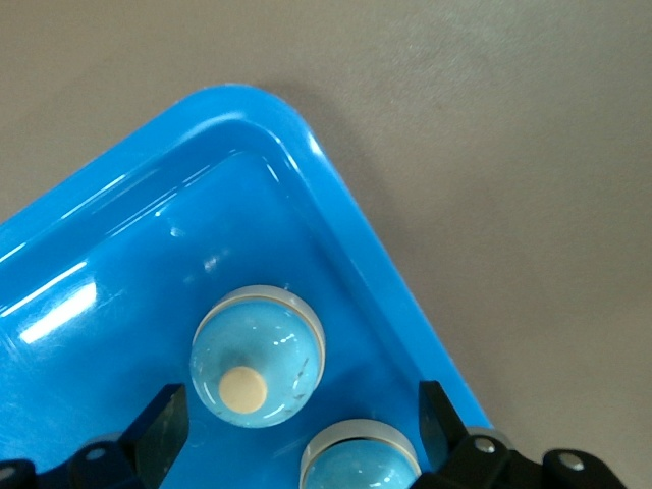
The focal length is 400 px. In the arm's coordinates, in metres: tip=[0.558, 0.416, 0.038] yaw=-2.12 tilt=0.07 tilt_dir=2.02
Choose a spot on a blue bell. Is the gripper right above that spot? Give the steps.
Blue bell: at (260, 354)
Spot straight below the gripper: (303, 380)
Offset right in the image ≈ -0.018 m
Offset up in the image ≈ 0.014 m
Image right, in the arm's axes = (cos(yaw), sin(yaw)) = (cos(-2.12), sin(-2.12)) = (-0.522, -0.853)
Image up, in the arm's axes = (-sin(yaw), cos(yaw)) = (0.853, -0.522)
Move = offset right · image right + offset up · image up = -0.018 · (-0.522, -0.853) + 0.014 · (0.853, -0.522) = (0.021, 0.008) m
Target = tip + move = (0.558, 0.416) + (0.021, 0.008) = (0.579, 0.424) m
Length of the move = √(0.021² + 0.008²) = 0.022 m
Lined up (within 0.02 m)? 0.022 ≥ 0.02, so no
